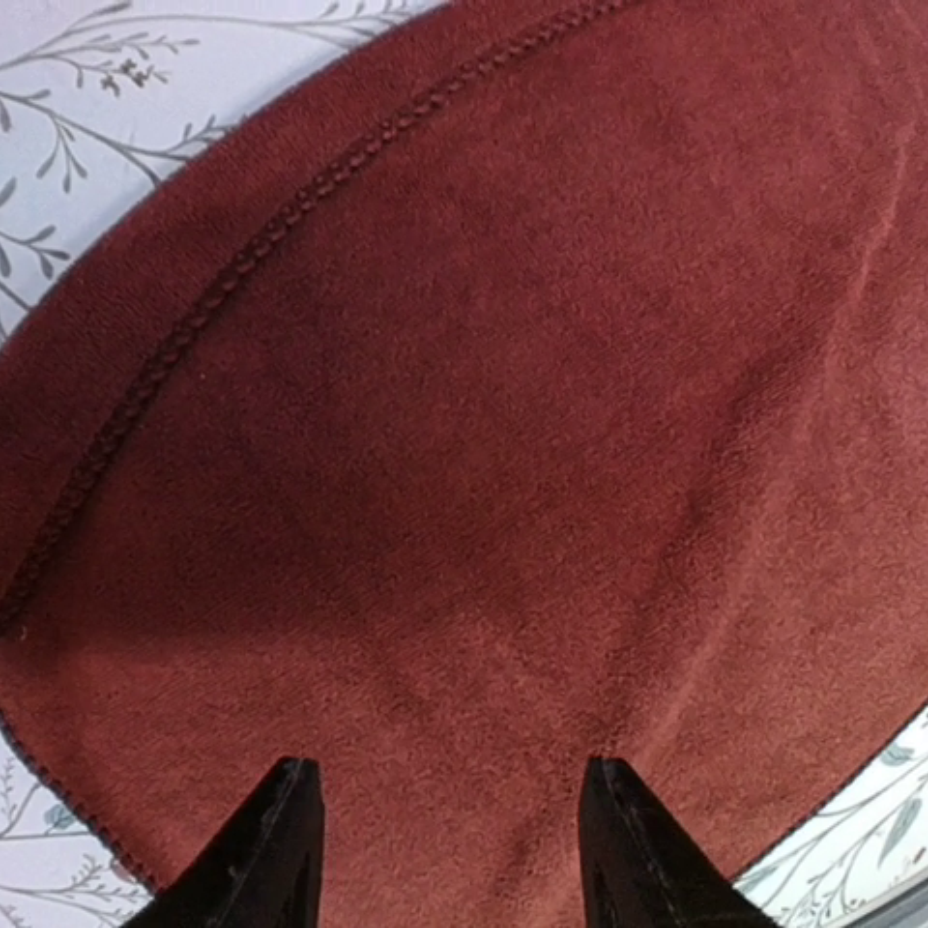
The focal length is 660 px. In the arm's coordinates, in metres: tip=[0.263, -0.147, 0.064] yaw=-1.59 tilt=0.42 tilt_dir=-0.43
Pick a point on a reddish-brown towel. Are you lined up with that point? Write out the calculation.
Reddish-brown towel: at (582, 385)
Going straight down, the gripper lands at: (409, 657)
Gap right in the picture ≈ 0.042 m
Gap up in the picture ≈ 0.064 m
Picture right, in the arm's axes = (cos(yaw), sin(yaw)) = (cos(-1.59), sin(-1.59)) = (-0.019, -1.000)
Picture up, in the arm's axes = (-sin(yaw), cos(yaw)) = (1.000, -0.019)
Move = gap right × picture right + gap up × picture up = 0.042 × (-0.019, -1.000) + 0.064 × (1.000, -0.019) = (0.063, -0.043) m
Goal = tip + move = (0.263, -0.147) + (0.063, -0.043) = (0.326, -0.190) m
Length of the move = √(0.063² + (-0.043)²) = 0.076 m
Lined up (within 0.02 m)? 0.076 ≥ 0.02, so no
